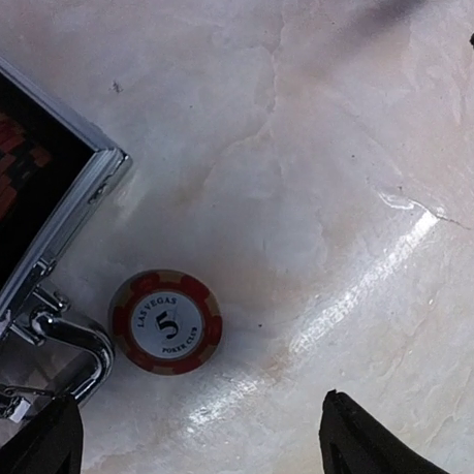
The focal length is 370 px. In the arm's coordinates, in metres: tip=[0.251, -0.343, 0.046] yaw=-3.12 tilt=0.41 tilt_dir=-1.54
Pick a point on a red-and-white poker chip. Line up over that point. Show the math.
Red-and-white poker chip: pixel (165, 317)
Where the gripper would land: (199, 368)
Gap right in the image ≈ -0.012 m
Gap up in the image ≈ 0.020 m
Image right, in the arm's axes = (cos(yaw), sin(yaw)) = (cos(-3.12), sin(-3.12)) = (-1.000, -0.022)
Image up, in the arm's axes = (-sin(yaw), cos(yaw)) = (0.022, -1.000)
Move = gap right × image right + gap up × image up = -0.012 × (-1.000, -0.022) + 0.020 × (0.022, -1.000) = (0.012, -0.020) m
Goal = tip + move = (0.251, -0.343) + (0.012, -0.020) = (0.263, -0.363) m
Length of the move = √(0.012² + (-0.020)²) = 0.023 m
Lined up before moving (within 0.02 m)? 0.023 ≥ 0.02, so no
